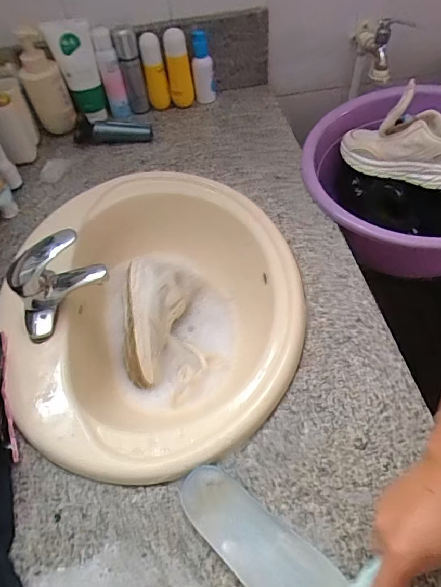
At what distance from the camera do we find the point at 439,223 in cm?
72.5

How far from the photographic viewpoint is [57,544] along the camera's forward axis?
45.1cm

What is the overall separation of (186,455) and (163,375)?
0.194 m

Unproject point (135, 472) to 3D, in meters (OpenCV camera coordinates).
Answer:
(-0.098, 0.207, 0.478)

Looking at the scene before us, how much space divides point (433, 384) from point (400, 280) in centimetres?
21.3

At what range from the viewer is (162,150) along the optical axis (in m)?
0.855

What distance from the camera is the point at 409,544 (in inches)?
14.17

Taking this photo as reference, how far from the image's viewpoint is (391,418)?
1.653 ft

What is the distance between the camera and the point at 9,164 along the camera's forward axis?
0.787 metres

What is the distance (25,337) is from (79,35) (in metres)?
0.607

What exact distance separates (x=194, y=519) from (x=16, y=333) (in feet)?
1.142

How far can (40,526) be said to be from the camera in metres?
0.463

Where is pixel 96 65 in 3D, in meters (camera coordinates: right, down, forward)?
(-0.256, -0.470, 0.851)

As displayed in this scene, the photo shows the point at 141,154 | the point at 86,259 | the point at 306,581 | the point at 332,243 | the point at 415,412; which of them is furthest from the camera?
the point at 141,154

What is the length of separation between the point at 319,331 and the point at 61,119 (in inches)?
27.99

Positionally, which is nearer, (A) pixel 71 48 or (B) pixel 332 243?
(B) pixel 332 243

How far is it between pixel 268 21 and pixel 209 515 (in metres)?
0.959

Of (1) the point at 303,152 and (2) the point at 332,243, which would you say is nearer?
(2) the point at 332,243

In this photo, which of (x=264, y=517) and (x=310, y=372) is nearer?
(x=264, y=517)

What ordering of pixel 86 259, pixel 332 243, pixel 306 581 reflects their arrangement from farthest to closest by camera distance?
pixel 86 259 → pixel 332 243 → pixel 306 581

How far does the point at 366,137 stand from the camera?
2.675ft

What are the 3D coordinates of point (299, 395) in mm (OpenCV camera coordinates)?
(101, 131, 530)

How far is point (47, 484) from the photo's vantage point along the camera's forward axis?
0.488 m
